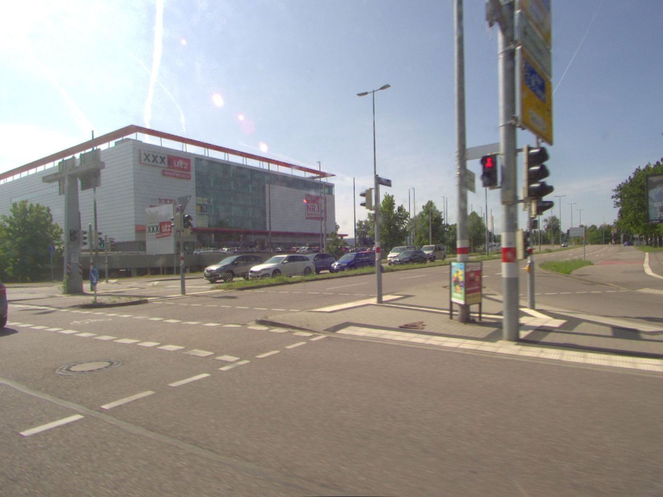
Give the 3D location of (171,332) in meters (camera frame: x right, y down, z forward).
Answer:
(-3.18, 1.62, 8.22)

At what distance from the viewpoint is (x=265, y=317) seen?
29.5 feet

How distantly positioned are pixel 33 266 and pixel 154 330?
41022mm

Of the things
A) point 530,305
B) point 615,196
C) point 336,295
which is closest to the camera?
point 530,305

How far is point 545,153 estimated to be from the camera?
6.42m

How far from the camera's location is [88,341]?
7.47 meters

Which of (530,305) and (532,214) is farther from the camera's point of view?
(530,305)

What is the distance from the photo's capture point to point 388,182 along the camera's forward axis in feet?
39.5

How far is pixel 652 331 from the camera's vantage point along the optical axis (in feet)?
24.7

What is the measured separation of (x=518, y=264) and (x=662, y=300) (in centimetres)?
908

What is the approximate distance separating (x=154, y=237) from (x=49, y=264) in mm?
14099

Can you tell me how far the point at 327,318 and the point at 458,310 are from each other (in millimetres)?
3642

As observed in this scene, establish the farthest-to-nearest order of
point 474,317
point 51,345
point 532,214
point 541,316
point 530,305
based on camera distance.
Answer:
1. point 530,305
2. point 532,214
3. point 541,316
4. point 474,317
5. point 51,345

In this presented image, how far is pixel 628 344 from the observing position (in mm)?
6499

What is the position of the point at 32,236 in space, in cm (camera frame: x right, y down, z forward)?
(-2872, -106, 4038)

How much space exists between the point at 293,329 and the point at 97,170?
16281mm

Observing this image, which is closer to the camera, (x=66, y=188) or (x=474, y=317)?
(x=474, y=317)

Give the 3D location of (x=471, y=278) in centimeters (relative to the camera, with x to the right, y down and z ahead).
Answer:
(296, 61, 849)

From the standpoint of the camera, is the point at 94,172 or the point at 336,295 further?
the point at 94,172

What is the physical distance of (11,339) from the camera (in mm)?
7786

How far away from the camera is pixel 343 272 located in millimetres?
24752

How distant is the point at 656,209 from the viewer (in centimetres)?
2341

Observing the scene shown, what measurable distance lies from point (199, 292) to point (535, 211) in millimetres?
12990
